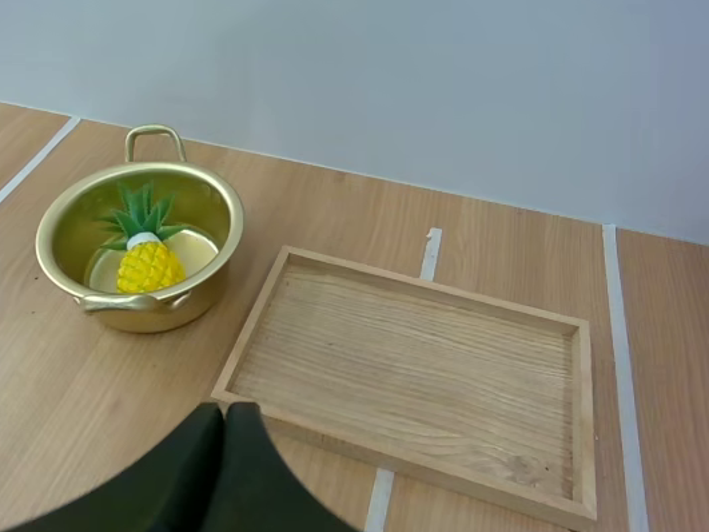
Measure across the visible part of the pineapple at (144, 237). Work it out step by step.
Physical size ≈ 6.9 cm
Edge pixels: (104, 243), (178, 232)
Apparent size = √((178 − 104)² + (243 − 232)²) = 75 px
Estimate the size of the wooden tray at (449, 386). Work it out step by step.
Physical size ≈ 26.0 cm
Edge pixels: (248, 317), (592, 429)
Apparent size = √((592 − 248)² + (429 − 317)²) = 362 px
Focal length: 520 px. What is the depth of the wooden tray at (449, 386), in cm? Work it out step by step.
Distance from the camera = focal length × physical size ÷ apparent size = 520 × 26.0 ÷ 362 = 37.3 cm
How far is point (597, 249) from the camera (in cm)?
49.3
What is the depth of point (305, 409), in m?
0.382
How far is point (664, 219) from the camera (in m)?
0.492
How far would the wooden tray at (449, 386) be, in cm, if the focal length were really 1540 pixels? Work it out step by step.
Distance from the camera = focal length × physical size ÷ apparent size = 1540 × 26.0 ÷ 362 = 110.6 cm
